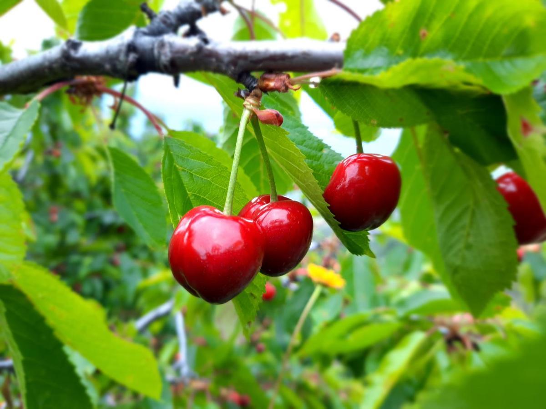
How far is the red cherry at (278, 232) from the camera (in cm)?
11.9
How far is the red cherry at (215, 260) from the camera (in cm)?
10.8
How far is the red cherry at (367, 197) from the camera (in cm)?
12.7
